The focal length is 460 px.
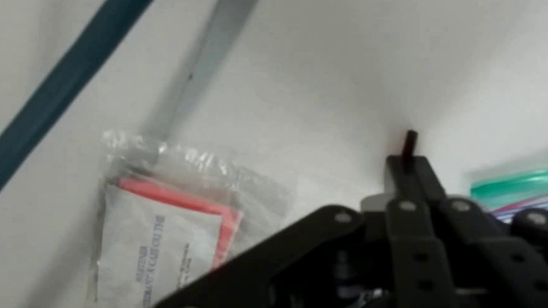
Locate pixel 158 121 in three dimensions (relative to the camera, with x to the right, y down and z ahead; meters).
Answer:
(-0.039, -0.012, 0.164)

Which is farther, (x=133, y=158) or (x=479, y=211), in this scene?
(x=133, y=158)

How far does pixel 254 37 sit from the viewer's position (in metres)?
0.148

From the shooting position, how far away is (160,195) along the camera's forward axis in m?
0.172

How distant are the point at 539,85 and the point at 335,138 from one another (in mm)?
73

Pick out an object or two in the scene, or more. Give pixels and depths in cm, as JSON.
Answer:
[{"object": "black straw", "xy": [410, 143], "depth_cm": 16.2}]

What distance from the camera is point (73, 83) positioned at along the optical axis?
0.122 m

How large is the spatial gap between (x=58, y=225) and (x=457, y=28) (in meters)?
0.163

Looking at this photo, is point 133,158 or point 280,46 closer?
point 280,46

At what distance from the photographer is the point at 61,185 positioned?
0.179 meters

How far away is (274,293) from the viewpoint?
9.6 cm

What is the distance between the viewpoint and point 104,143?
16.9 cm

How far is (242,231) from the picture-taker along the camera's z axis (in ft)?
0.591

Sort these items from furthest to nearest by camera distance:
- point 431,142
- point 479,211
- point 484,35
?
point 431,142, point 484,35, point 479,211

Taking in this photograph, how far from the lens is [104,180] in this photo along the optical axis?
0.576 ft

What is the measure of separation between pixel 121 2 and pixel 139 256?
0.104 metres

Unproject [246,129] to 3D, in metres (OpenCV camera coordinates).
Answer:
(-0.009, -0.009, 0.164)

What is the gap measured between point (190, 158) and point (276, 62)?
47 millimetres
